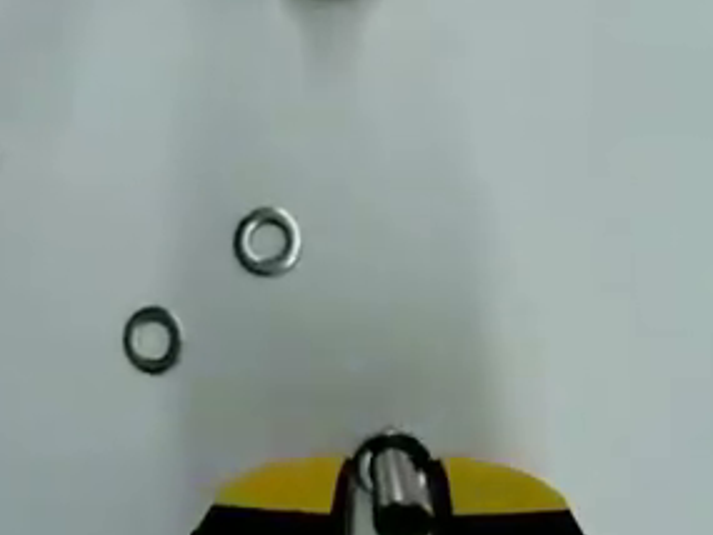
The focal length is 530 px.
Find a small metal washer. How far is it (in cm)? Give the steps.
Position in the image: (263, 218)
Opposite edges: (266, 206), (266, 276)
Size in pixels = 276 − 206 = 70 px
Actual size ≈ 2.0 cm
Distance from the camera = focal length × actual size / size in pixels = 530 × 2.0 / 70 = 15.1 cm
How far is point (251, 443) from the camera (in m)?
0.133
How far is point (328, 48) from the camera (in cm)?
16.2
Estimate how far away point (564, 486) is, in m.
0.129
